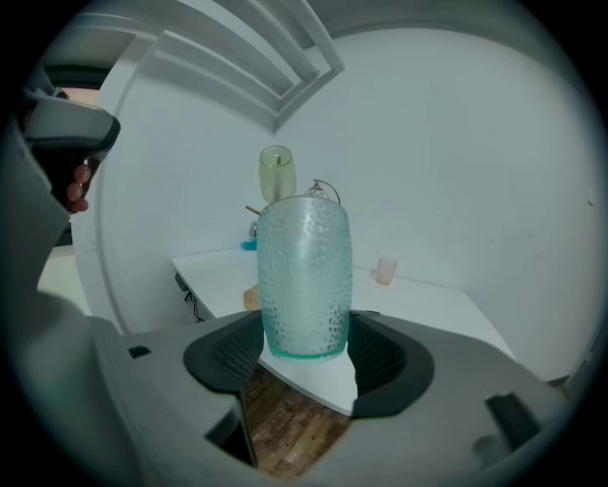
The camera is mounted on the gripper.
- At what distance from the camera does the dimpled teal cup at pixel (304, 276) appear?
- 7.8 cm
- What's the distance to the spot at (352, 164) from the camera position?
- 65.0 cm
- Tell me if the spot at (314, 278) is farther away than the spot at (271, 364). (Y/N)
- N
- Tell me the distance between the camera and the spot at (254, 295).
- 36.6 cm
- Compute the depth difference, the spot at (255, 255) minus the spot at (338, 334).
- 66.6 cm
- What distance is the spot at (329, 181) from the camera at?
- 72.6 cm
